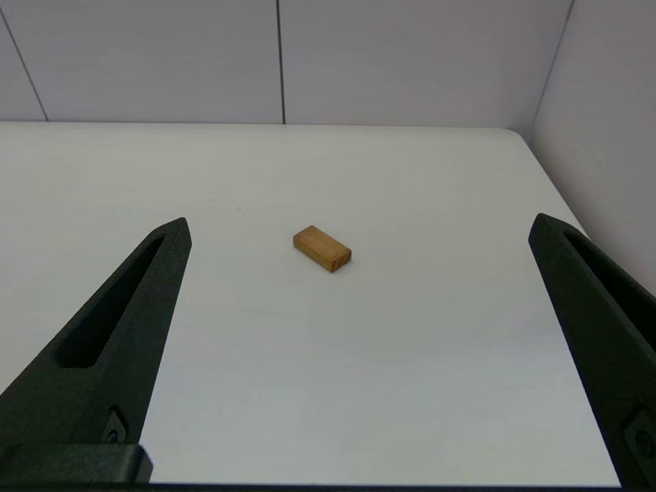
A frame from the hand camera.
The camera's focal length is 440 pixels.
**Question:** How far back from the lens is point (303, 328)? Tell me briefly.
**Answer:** From the viewpoint of this photo, point (303, 328) is 38 cm away.

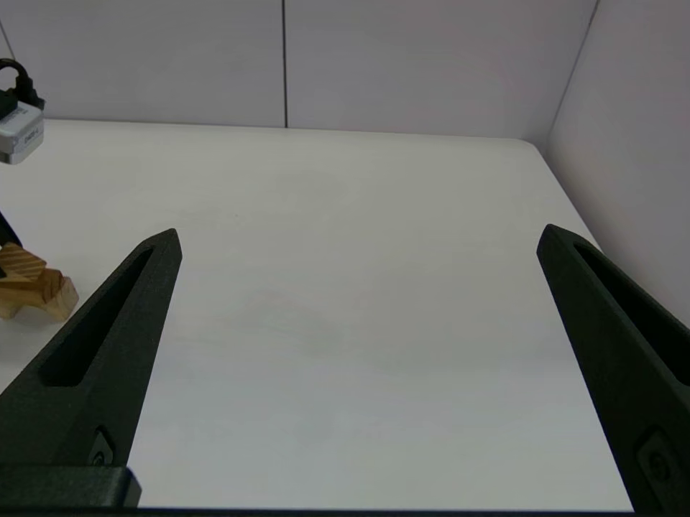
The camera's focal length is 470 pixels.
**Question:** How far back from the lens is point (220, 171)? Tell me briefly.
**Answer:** From the viewpoint of this photo, point (220, 171) is 59 cm away.

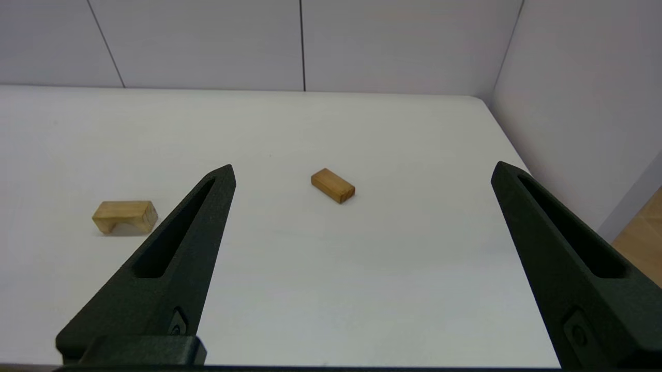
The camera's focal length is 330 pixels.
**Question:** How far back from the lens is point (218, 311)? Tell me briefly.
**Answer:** From the viewpoint of this photo, point (218, 311) is 32 cm away.

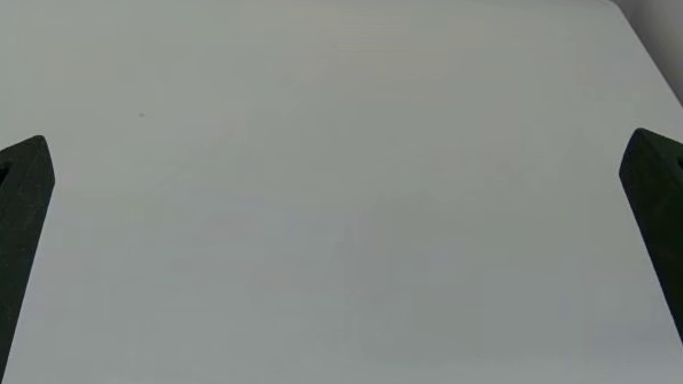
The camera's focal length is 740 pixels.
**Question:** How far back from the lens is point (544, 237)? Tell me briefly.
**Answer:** From the viewpoint of this photo, point (544, 237) is 45 cm away.

